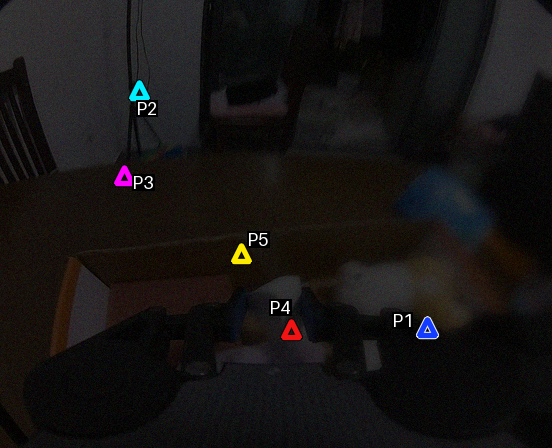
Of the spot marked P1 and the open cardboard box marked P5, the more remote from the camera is the open cardboard box marked P5.
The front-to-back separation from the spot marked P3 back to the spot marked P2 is 879 millimeters.
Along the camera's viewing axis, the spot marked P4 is 139 millimeters out.
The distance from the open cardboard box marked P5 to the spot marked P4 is 72 millimeters.
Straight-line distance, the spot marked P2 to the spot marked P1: 1642 millimeters.
